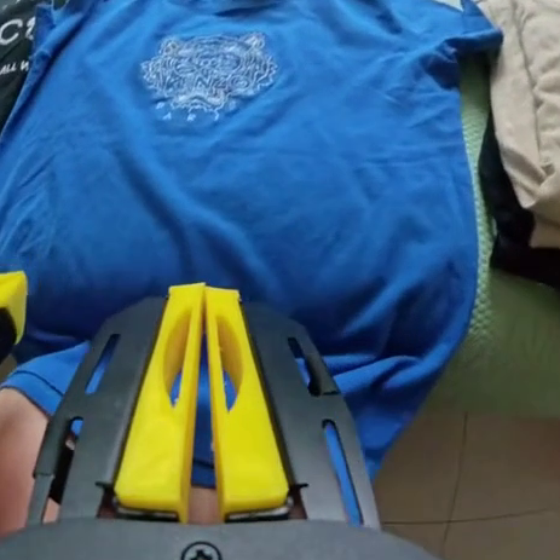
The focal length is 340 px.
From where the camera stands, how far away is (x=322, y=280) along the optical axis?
0.810 ft

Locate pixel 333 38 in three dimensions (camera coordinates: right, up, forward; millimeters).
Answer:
(69, 267, 328)

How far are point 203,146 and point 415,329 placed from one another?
226 millimetres

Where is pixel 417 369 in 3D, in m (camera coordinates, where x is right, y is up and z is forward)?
(0.105, -0.064, 0.240)

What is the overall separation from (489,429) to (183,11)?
99.3cm

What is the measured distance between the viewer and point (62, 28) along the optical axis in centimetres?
30.6

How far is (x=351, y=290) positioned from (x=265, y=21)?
328 mm

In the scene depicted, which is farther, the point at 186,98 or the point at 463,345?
the point at 186,98

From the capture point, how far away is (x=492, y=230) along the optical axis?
25.3cm

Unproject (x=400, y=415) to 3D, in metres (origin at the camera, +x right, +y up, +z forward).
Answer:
(0.097, -0.101, 0.244)

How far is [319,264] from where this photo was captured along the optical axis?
0.248m

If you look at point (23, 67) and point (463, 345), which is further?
point (23, 67)

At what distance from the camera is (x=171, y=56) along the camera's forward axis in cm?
31.8

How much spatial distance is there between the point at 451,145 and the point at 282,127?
0.500ft

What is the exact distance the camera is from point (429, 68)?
0.302 meters

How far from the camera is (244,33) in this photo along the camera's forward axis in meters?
0.329

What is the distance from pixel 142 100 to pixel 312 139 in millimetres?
175

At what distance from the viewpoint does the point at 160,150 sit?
276 millimetres

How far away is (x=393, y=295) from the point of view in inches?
9.49

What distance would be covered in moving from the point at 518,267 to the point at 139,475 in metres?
0.280
